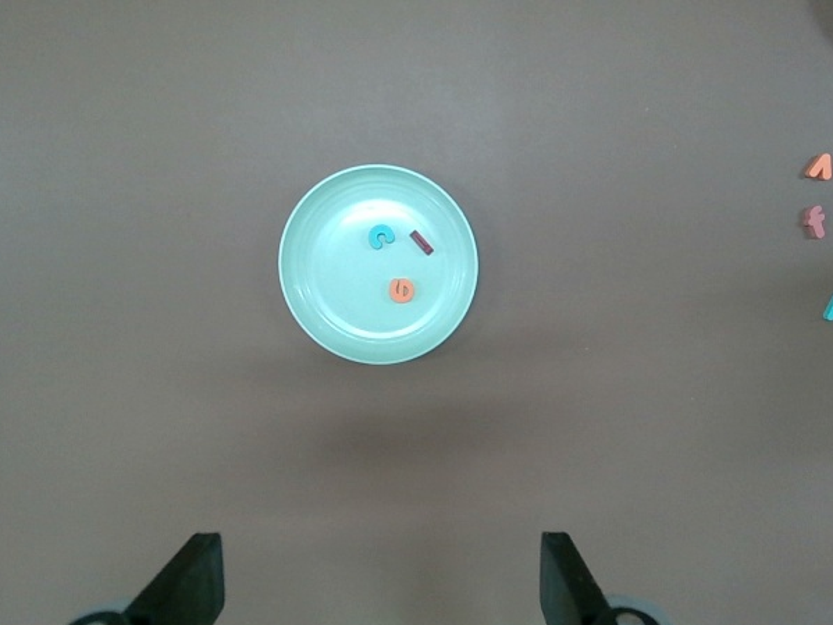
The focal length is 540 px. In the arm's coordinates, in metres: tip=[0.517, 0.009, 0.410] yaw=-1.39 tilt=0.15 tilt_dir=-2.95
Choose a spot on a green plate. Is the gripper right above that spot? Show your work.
Green plate: at (317, 293)
Going straight down, the gripper lands at: (406, 306)
Error right in the picture ≈ -0.091 m
Error up in the picture ≈ 0.016 m
Picture right, in the arm's axes = (cos(yaw), sin(yaw)) = (cos(-1.39), sin(-1.39)) = (0.180, -0.984)
Picture up, in the arm's axes = (-sin(yaw), cos(yaw)) = (0.984, 0.180)
Move = error right × picture right + error up × picture up = -0.091 × (0.180, -0.984) + 0.016 × (0.984, 0.180) = (-0.001, 0.092) m
Target = tip + move = (0.517, 0.009) + (-0.001, 0.092) = (0.516, 0.101) m
Length of the move = √((-0.001)² + 0.092²) = 0.092 m
Lined up (within 0.02 m)? 0.092 ≥ 0.02, so no
